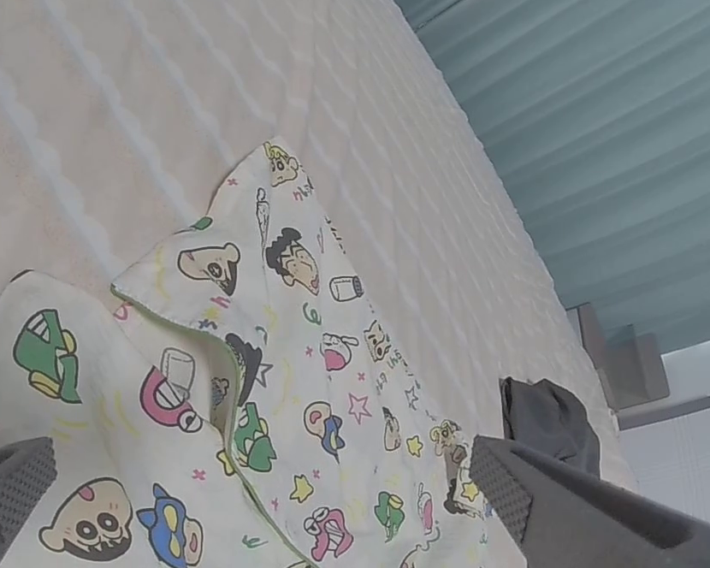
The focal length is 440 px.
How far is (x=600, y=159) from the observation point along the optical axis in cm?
139.8

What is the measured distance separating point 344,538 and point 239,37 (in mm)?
482

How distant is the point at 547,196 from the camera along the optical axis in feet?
5.04

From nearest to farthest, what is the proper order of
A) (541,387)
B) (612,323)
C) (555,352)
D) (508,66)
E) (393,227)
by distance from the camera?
(393,227) → (541,387) → (555,352) → (508,66) → (612,323)

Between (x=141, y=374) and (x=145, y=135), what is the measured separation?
0.577 feet

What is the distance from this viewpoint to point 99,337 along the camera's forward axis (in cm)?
19.8

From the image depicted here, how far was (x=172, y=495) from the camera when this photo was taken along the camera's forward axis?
8.39 inches

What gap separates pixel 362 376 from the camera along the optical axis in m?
0.40

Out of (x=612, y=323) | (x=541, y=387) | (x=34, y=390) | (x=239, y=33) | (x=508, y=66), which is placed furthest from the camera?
(x=612, y=323)

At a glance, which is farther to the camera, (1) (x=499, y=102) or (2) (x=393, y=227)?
(1) (x=499, y=102)

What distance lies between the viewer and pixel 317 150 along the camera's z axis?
18.26 inches

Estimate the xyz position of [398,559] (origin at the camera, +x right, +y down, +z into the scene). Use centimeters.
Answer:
(4.6, 24.2, 36.8)

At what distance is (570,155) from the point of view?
1.42 metres

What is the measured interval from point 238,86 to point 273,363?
26.4 cm

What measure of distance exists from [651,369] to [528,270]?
1039 mm

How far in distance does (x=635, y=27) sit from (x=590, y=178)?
51.2 centimetres

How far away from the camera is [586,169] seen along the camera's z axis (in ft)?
4.70

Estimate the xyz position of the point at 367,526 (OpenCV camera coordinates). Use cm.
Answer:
(1.6, 19.9, 34.9)

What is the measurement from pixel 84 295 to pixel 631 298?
2.03 meters

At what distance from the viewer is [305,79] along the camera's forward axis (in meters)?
0.49

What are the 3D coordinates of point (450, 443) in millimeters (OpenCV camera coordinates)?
(111, 180, 500)

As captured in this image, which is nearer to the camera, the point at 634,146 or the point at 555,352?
the point at 555,352

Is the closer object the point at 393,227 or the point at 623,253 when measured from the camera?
the point at 393,227
